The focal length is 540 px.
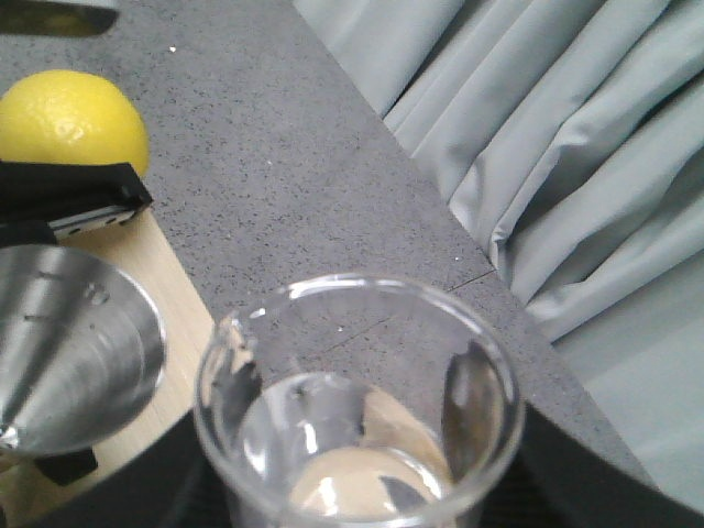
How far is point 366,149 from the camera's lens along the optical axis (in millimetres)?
524

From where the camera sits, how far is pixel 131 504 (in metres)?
0.066

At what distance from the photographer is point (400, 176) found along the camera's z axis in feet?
1.743

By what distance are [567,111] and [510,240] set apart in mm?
135

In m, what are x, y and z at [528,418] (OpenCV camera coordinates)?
(0.027, 0.027, 0.086)

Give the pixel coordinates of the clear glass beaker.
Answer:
(358, 408)

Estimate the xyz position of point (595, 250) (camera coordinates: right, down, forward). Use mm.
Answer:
(210, -2, 475)

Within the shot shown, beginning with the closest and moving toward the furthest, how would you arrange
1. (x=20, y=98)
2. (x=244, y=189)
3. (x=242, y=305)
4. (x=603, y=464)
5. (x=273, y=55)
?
(x=603, y=464), (x=20, y=98), (x=242, y=305), (x=244, y=189), (x=273, y=55)

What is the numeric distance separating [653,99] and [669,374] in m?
0.234

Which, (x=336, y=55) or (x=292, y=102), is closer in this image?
(x=292, y=102)

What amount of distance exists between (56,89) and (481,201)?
1.286 feet

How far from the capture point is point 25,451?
116 millimetres

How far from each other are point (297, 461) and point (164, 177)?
0.272 metres

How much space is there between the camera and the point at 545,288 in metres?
0.511

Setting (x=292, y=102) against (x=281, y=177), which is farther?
(x=292, y=102)

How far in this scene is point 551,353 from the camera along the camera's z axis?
0.495 metres

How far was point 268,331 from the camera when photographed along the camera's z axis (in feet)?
0.356

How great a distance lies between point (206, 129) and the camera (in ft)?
1.315
